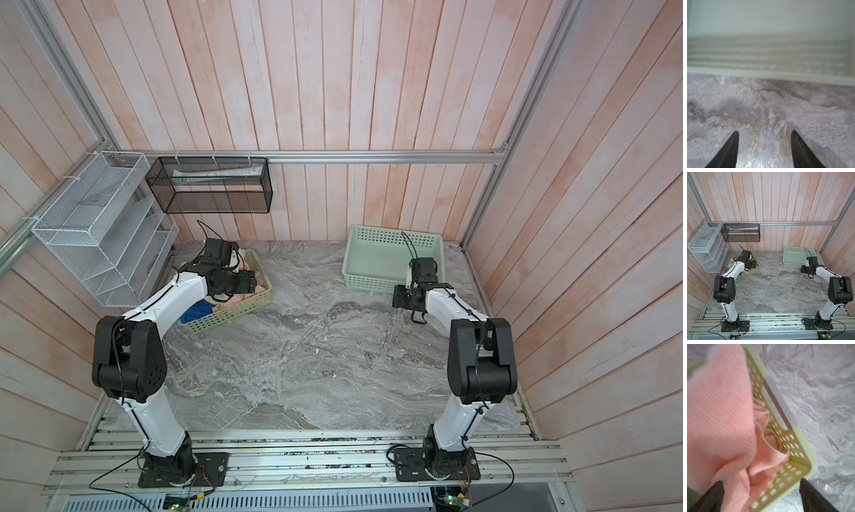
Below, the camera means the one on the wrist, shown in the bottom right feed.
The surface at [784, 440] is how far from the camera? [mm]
180mm
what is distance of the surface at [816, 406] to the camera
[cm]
24.9cm
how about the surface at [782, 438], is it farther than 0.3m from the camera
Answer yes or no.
No
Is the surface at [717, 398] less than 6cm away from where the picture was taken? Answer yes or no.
No
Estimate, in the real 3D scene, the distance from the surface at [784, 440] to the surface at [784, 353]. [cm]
21.5cm
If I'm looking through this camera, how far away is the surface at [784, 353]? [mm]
253mm
